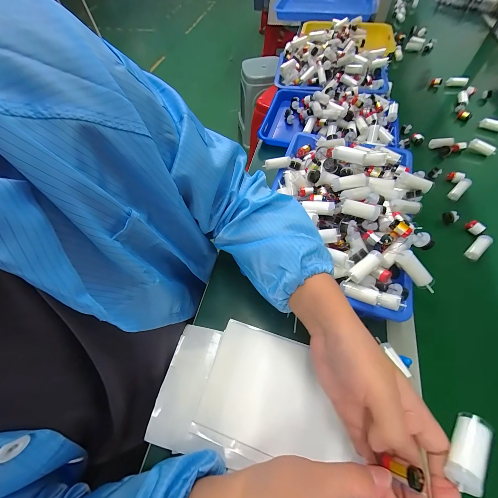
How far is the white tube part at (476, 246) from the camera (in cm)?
42.4
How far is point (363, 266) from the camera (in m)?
0.31
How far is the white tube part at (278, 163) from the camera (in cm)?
44.9
